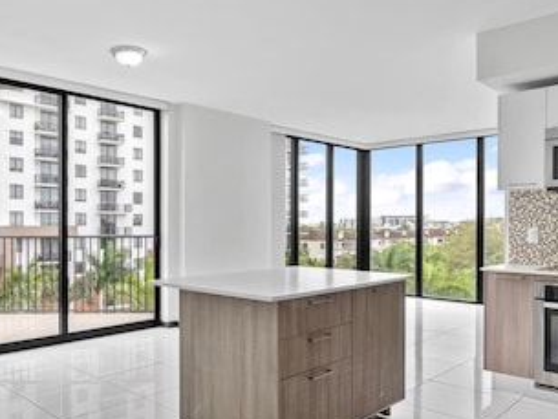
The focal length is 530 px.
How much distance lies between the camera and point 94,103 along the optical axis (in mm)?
5394

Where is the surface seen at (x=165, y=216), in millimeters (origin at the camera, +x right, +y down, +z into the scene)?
(-1322, 89, 5953)

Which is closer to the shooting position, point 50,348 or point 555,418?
point 555,418

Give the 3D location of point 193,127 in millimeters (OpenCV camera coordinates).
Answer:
(-1022, -947, 6094)

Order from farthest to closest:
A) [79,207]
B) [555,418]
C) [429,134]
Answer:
[429,134], [79,207], [555,418]

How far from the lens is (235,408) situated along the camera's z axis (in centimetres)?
252

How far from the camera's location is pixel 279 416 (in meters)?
2.37

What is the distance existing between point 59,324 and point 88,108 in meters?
2.23

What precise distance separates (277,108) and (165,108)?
4.35 feet

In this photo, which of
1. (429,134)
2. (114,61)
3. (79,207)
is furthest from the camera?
(429,134)

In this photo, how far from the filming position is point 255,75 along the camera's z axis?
4956 mm

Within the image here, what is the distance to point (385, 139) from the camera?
340 inches

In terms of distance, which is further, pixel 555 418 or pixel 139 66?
pixel 139 66

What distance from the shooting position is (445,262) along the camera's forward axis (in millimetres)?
8417

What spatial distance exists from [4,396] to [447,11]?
3.89 meters

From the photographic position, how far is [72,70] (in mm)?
4512

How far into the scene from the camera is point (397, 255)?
8.83 meters

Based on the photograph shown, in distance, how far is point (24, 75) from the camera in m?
4.53

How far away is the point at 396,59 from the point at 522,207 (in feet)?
5.12

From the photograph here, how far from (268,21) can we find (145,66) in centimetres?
140

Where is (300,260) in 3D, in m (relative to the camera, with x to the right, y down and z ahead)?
(0.30, 0.81, 8.29)

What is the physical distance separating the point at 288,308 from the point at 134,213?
382 centimetres

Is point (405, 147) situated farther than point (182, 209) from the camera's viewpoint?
Yes
